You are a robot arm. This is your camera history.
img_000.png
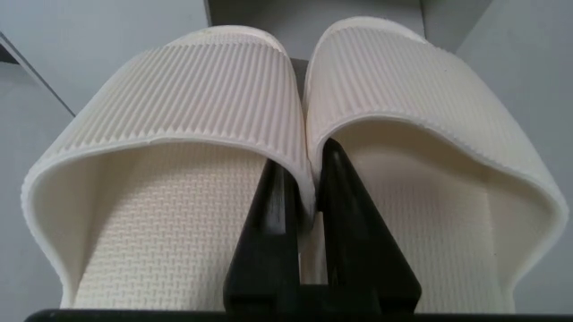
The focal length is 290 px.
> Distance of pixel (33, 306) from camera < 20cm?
No
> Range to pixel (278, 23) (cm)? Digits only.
42.6
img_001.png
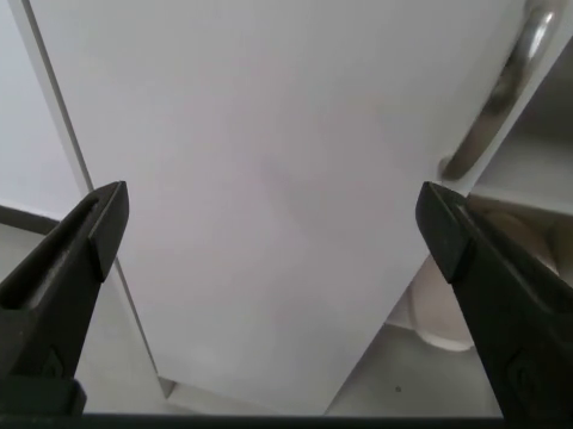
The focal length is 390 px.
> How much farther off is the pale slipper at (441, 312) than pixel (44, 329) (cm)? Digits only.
35.7
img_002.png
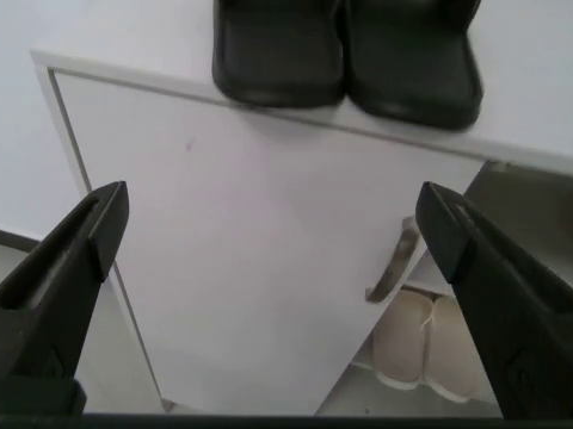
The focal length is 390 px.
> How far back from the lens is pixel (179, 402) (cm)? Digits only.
80.5
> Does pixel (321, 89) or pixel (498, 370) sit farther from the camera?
pixel (321, 89)
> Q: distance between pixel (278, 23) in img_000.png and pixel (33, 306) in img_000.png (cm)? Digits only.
60.0
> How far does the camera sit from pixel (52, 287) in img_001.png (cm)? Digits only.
7.4
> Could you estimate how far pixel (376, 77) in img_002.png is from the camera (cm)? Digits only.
22.4
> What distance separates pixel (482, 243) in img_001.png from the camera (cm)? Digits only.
9.8
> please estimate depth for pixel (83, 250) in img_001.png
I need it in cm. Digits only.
8.8
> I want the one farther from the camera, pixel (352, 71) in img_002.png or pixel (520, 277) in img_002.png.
pixel (352, 71) in img_002.png
